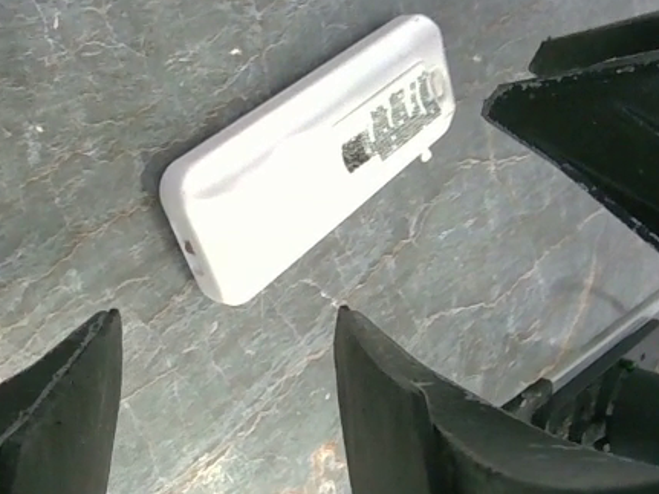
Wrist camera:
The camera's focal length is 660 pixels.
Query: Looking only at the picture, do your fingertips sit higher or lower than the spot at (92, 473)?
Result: Higher.
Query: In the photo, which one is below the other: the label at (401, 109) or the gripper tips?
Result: The gripper tips.
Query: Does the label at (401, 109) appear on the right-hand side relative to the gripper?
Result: yes
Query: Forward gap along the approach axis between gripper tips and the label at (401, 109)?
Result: 0.100 m forward.
